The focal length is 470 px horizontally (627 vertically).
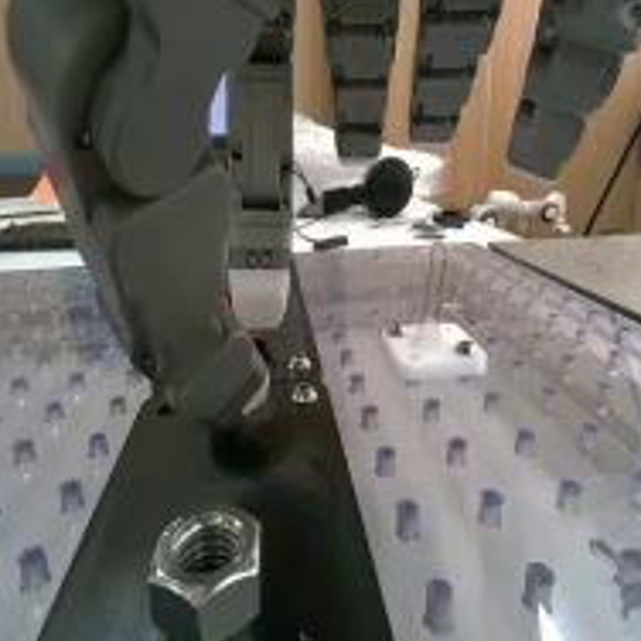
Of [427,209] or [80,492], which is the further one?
[427,209]

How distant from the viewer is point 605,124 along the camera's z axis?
8.779 feet

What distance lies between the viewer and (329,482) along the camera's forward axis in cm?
12.9

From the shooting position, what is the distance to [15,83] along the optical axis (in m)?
2.317

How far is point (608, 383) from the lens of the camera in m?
0.189

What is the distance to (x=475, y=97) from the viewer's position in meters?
2.478

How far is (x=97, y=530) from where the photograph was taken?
0.377 ft

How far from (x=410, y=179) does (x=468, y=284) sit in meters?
0.719

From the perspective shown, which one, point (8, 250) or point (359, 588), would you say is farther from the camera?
point (8, 250)

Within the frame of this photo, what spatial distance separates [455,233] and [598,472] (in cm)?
73.2

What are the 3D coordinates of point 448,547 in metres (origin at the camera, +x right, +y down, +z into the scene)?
(0.032, 0.043, 0.118)

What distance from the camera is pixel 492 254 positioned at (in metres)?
0.397

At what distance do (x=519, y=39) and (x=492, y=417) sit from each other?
278.3cm

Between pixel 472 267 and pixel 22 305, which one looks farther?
pixel 472 267

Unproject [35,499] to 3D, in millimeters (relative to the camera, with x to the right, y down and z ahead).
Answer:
(-85, 40, 141)

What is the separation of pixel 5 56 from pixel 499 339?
2.807m

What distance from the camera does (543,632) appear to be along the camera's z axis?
0.319 ft

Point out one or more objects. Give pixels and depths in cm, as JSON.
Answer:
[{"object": "bar", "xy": [308, 615], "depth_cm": 9.4}]
